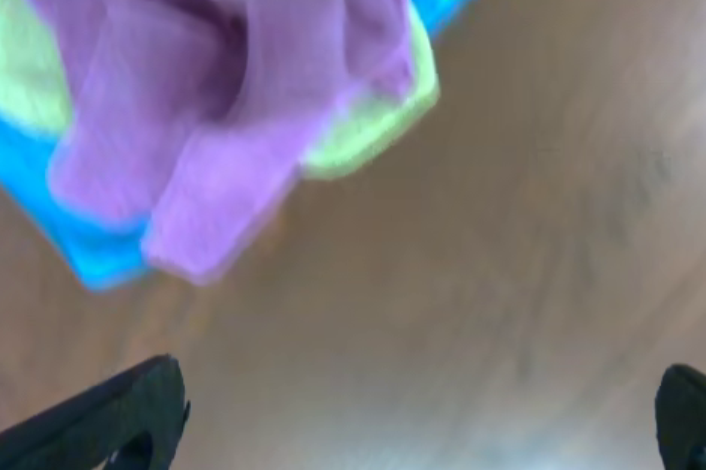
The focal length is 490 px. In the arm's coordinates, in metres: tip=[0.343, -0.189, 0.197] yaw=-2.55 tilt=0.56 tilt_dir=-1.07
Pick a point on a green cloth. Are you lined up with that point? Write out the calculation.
Green cloth: pixel (368, 119)
Where the gripper would land: (396, 323)
Gap right in the image ≈ -0.019 m
Gap up in the image ≈ 0.121 m
Image right, in the arm's axes = (cos(yaw), sin(yaw)) = (cos(-2.55), sin(-2.55)) = (-0.830, -0.558)
Image up, in the arm's axes = (-sin(yaw), cos(yaw)) = (0.558, -0.830)
Move = gap right · image right + gap up · image up = -0.019 · (-0.830, -0.558) + 0.121 · (0.558, -0.830) = (0.083, -0.090) m
Goal = tip + move = (0.343, -0.189) + (0.083, -0.090) = (0.426, -0.279) m
Length of the move = √(0.083² + (-0.090)²) = 0.122 m
Lined up (within 0.02 m)? 0.122 ≥ 0.02, so no
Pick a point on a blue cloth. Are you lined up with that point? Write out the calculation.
Blue cloth: pixel (90, 247)
Where the gripper would land: (396, 323)
Gap right in the image ≈ -0.182 m
Gap up in the image ≈ 0.043 m
Image right, in the arm's axes = (cos(yaw), sin(yaw)) = (cos(-2.55), sin(-2.55)) = (-0.830, -0.558)
Image up, in the arm's axes = (-sin(yaw), cos(yaw)) = (0.558, -0.830)
Move = gap right · image right + gap up · image up = -0.182 · (-0.830, -0.558) + 0.043 · (0.558, -0.830) = (0.175, 0.066) m
Goal = tip + move = (0.343, -0.189) + (0.175, 0.066) = (0.518, -0.123) m
Length of the move = √(0.175² + 0.066²) = 0.187 m
Lined up (within 0.02 m)? 0.187 ≥ 0.02, so no
